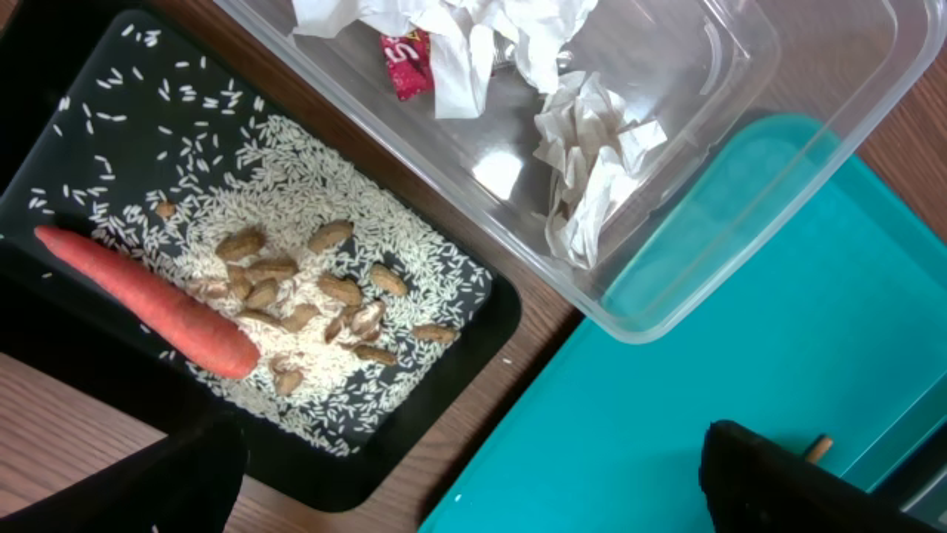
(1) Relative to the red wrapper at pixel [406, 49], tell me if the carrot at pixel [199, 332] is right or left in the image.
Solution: left
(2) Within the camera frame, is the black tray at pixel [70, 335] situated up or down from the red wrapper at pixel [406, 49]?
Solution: down
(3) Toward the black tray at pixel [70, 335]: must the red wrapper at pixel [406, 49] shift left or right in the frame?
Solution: left
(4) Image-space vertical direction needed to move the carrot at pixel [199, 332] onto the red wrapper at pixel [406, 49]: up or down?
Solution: up
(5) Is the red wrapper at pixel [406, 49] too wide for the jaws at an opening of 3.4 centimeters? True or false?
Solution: False
